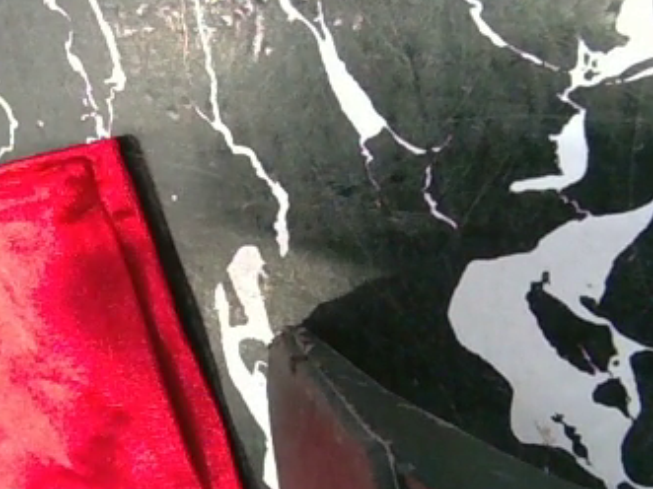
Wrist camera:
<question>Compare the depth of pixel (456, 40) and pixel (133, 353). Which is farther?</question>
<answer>Pixel (133, 353).</answer>
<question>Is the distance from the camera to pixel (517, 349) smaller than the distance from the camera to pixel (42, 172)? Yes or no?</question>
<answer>Yes.</answer>
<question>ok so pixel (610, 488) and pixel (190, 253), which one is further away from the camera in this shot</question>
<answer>Pixel (190, 253).</answer>
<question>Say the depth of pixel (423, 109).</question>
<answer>0.129 m.</answer>
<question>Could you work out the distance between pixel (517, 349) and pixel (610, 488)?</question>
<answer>0.024 m.</answer>
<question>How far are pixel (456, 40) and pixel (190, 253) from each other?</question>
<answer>0.063 m.</answer>
